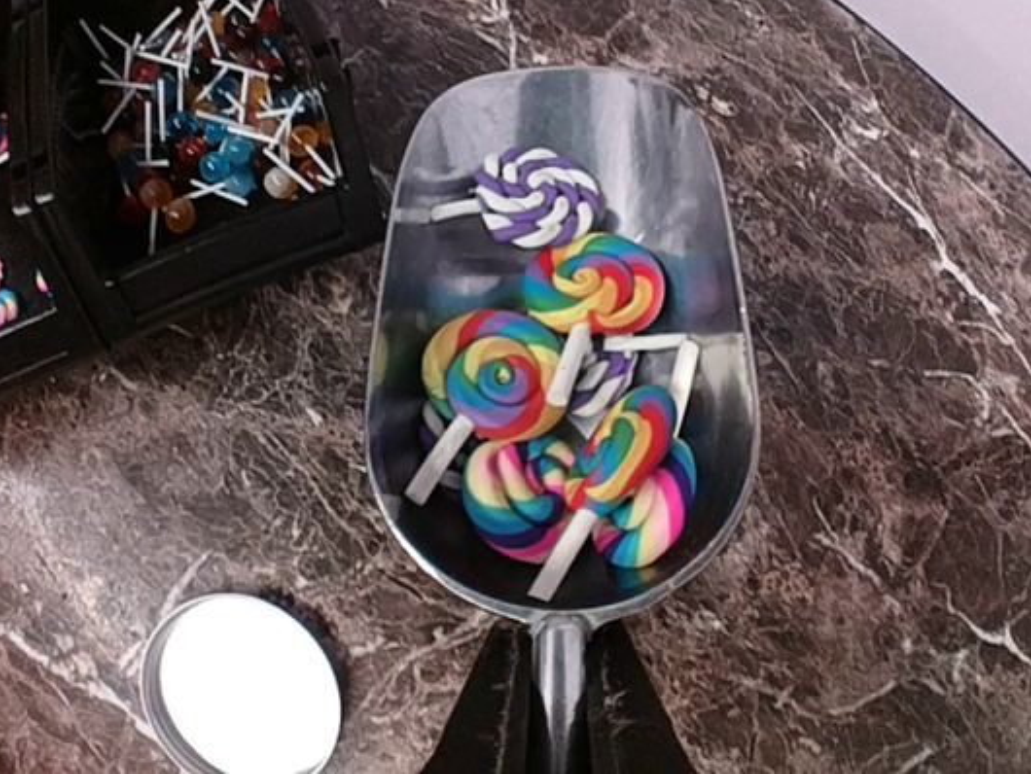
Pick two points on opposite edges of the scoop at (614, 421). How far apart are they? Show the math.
Physical size ≈ 5.8 cm
Edges: (366, 421), (757, 421)
Size in pixels = 757 − 366 = 391 px
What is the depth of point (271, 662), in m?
0.23
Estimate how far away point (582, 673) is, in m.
0.07
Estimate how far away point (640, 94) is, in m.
0.12
